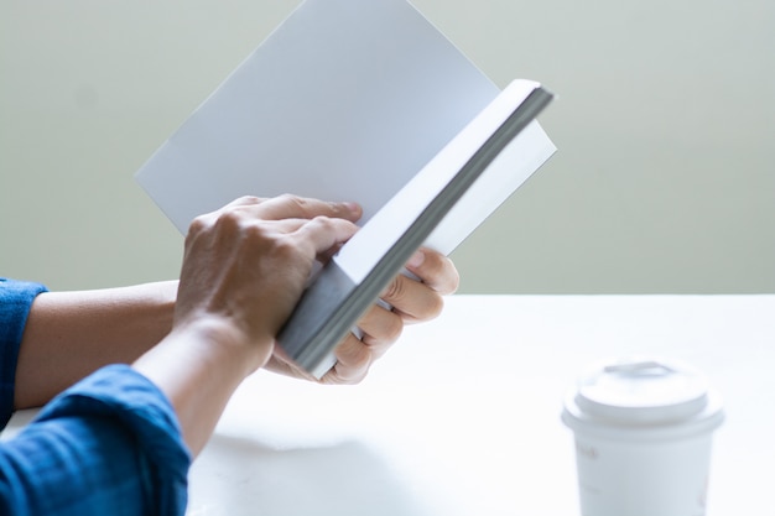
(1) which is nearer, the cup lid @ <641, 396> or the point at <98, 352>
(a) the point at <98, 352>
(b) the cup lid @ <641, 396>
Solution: (b) the cup lid @ <641, 396>
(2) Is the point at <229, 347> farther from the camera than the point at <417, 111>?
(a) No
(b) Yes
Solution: (a) No
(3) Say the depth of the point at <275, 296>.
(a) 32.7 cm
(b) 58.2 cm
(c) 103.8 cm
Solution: (c) 103.8 cm
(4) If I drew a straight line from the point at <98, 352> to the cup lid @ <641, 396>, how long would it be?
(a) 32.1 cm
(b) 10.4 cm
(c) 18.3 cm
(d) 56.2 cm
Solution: (d) 56.2 cm
